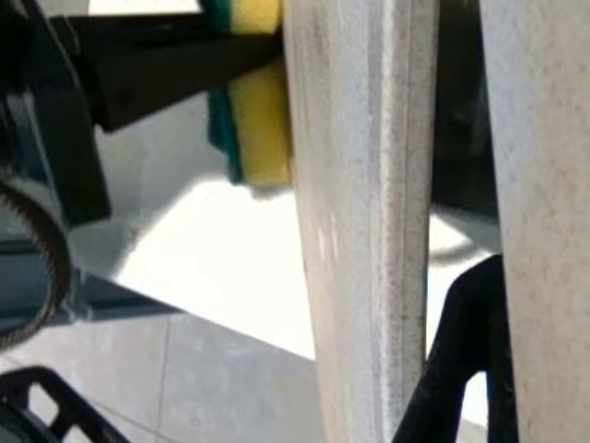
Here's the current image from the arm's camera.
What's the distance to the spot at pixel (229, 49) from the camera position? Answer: 367 millimeters
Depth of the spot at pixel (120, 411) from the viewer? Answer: 2104 millimeters
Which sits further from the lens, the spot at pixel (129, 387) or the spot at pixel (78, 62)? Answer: The spot at pixel (129, 387)
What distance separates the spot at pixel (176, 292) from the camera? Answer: 634 millimeters
